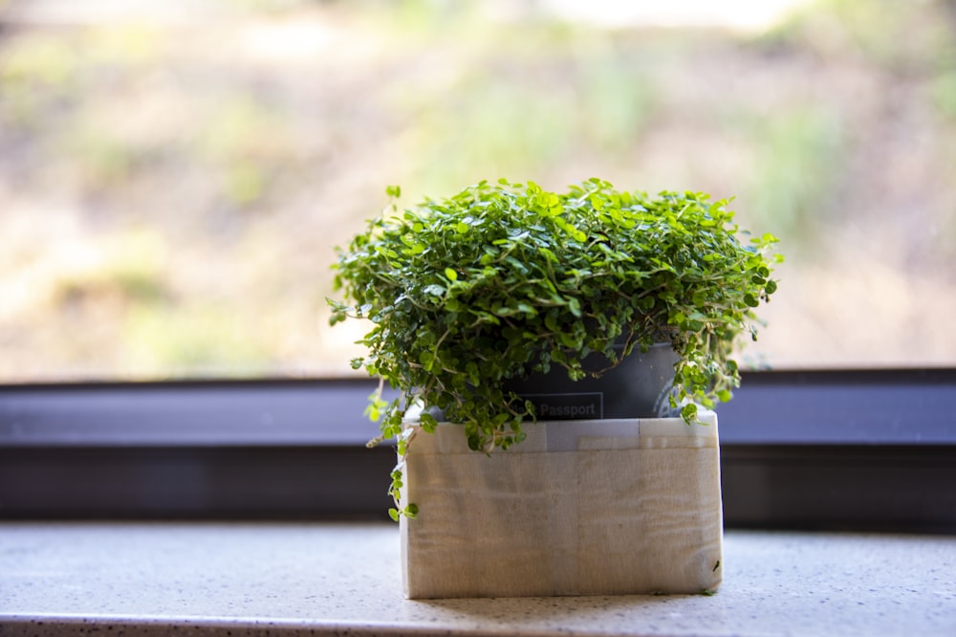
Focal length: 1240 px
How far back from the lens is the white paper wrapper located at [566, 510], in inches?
19.2 inches
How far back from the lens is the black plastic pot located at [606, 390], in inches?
19.6 inches
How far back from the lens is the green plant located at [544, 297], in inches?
18.3 inches
